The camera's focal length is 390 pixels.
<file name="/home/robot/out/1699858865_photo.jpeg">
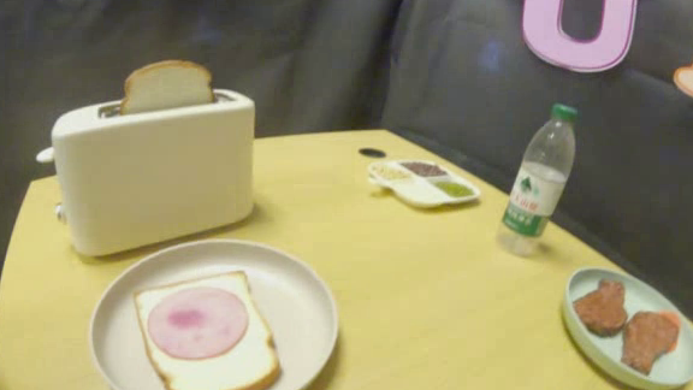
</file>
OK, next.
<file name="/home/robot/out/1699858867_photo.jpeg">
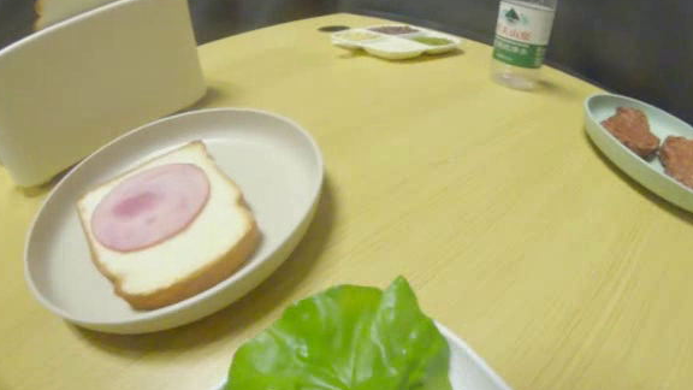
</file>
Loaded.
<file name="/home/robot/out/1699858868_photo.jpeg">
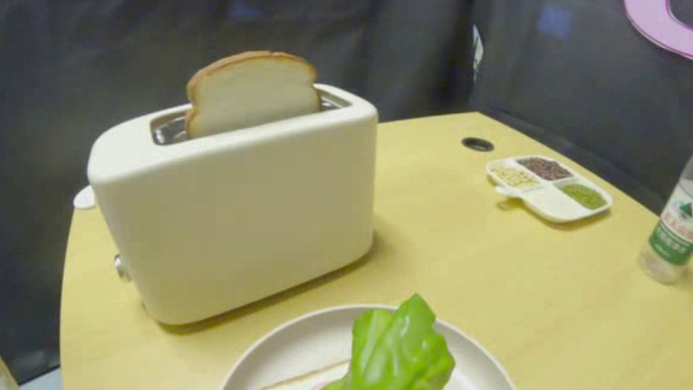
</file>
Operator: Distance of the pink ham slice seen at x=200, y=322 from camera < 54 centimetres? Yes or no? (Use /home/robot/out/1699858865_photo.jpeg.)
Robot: yes
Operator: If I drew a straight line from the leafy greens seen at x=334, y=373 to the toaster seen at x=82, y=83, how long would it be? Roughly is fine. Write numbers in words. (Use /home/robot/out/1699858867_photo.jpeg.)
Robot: thirty-four centimetres
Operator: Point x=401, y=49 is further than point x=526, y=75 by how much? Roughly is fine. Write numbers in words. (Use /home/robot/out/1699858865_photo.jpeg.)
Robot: twenty-six centimetres
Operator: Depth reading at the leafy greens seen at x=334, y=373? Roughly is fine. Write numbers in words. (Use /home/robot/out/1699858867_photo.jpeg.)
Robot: fourteen centimetres
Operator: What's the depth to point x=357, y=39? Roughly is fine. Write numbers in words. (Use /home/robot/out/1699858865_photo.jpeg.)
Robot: ninety-seven centimetres
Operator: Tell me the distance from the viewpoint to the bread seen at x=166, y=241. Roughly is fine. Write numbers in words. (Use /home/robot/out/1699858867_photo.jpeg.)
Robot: twenty centimetres
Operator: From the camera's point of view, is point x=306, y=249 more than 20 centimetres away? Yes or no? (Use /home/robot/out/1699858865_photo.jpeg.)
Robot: yes
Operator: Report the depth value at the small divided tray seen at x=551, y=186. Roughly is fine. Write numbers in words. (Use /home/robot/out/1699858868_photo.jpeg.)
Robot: forty-nine centimetres
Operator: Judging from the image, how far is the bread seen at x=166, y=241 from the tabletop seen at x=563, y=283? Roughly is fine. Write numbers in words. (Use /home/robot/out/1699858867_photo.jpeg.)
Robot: twenty-three centimetres
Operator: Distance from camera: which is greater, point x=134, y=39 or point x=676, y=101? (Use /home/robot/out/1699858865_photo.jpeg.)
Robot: point x=134, y=39
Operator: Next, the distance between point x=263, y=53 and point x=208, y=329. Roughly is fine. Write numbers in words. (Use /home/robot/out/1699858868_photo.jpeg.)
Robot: twenty-five centimetres
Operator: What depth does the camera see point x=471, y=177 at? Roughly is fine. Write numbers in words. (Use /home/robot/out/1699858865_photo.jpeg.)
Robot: seventy-four centimetres
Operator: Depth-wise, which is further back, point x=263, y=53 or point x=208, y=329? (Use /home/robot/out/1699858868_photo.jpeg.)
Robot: point x=208, y=329
